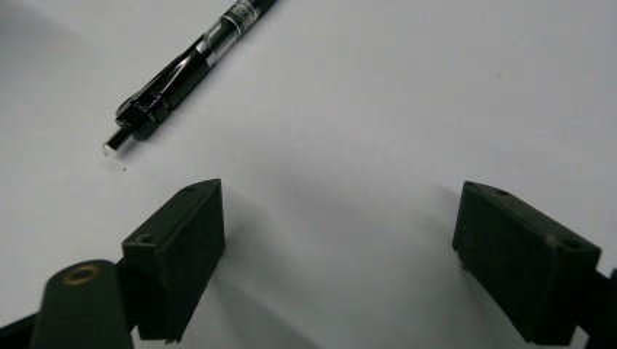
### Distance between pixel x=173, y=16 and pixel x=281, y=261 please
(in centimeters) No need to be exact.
14 centimeters

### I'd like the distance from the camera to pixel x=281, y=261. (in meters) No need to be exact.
0.10 meters

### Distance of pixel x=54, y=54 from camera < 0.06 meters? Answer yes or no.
no

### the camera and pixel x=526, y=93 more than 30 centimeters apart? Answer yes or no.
no

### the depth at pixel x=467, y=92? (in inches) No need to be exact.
5 inches

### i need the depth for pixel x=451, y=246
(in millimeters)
103 millimeters

